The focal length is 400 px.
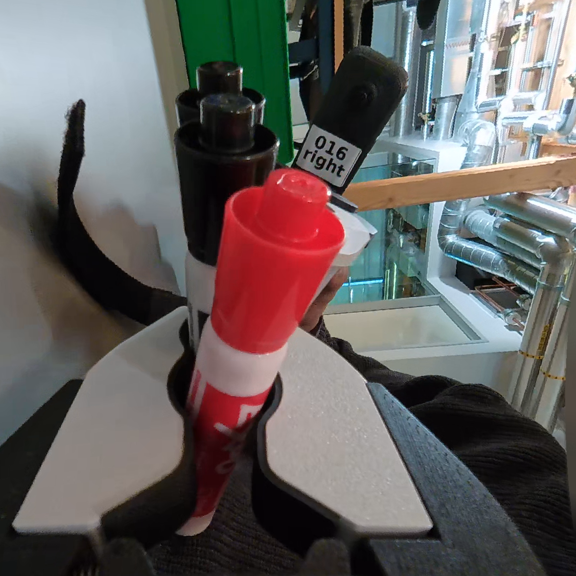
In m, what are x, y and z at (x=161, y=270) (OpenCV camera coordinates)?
(-0.085, -0.011, 0.260)

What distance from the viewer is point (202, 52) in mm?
427

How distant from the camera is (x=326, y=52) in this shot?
166.2 centimetres

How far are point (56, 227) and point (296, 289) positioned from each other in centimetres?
11.2

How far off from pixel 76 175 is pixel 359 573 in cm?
11.7

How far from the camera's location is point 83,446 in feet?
0.225

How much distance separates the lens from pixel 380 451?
0.076 meters

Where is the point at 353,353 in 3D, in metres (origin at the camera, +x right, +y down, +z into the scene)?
(0.072, 0.078, 0.460)

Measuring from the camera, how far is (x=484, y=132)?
404.9cm

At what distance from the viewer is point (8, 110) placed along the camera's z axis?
0.118 meters

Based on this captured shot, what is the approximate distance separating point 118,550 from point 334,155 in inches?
11.39

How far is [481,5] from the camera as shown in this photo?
4.289 meters

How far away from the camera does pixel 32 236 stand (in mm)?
120

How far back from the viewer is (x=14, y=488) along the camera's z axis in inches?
2.32

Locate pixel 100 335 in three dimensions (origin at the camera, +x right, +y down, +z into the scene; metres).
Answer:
(-0.079, 0.020, 0.156)

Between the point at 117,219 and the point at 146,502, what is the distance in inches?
6.43
